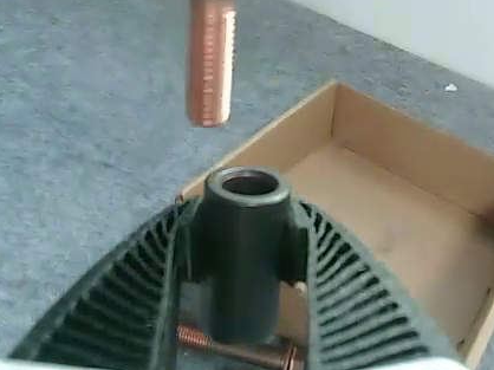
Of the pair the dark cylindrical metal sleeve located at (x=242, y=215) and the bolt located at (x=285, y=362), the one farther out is the bolt.
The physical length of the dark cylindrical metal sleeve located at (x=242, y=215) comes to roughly 39 mm.
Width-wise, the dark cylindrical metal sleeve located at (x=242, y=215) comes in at 17 mm.
